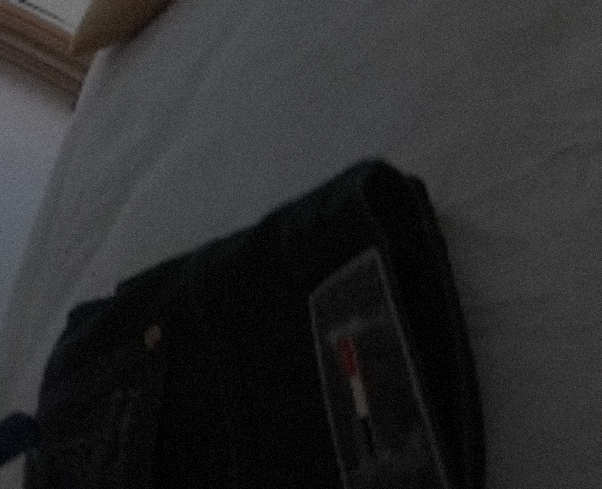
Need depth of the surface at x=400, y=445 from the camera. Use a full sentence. In camera coordinates, the surface at x=400, y=445 has a depth of 13.6 centimeters.
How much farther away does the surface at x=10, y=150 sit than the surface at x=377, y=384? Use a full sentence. The extra depth of the surface at x=10, y=150 over the surface at x=377, y=384 is 154.7 centimeters.
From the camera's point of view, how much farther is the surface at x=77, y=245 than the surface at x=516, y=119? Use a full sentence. The camera's distance to the surface at x=77, y=245 is greater than its distance to the surface at x=516, y=119 by 30.2 centimeters.
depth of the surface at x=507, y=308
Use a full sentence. The distance from the camera to the surface at x=507, y=308 is 17.0 centimeters.
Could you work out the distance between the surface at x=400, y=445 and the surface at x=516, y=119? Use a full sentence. The vector from the surface at x=400, y=445 to the surface at x=516, y=119 has a length of 15.7 centimeters.
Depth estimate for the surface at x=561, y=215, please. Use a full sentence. From where the picture was taken, the surface at x=561, y=215 is about 17.4 centimeters away.
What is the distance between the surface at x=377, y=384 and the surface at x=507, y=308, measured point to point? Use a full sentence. The surface at x=377, y=384 and the surface at x=507, y=308 are 6.1 centimeters apart.
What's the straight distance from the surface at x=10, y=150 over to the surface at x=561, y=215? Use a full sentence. The surface at x=561, y=215 lies at a distance from the surface at x=10, y=150 of about 196.5 centimeters.
